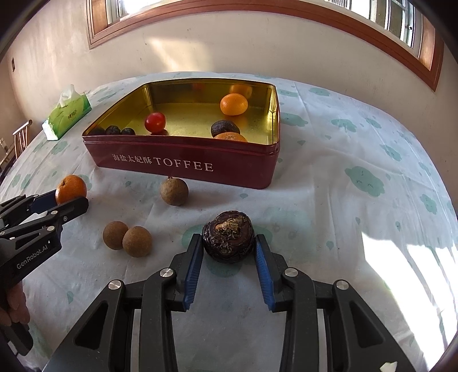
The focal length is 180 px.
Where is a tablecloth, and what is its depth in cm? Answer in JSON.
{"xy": [329, 215], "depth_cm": 14.8}
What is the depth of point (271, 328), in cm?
9.4
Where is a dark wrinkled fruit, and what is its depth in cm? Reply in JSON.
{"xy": [228, 235], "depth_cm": 10.9}
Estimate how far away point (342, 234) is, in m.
0.135
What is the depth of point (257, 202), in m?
0.158
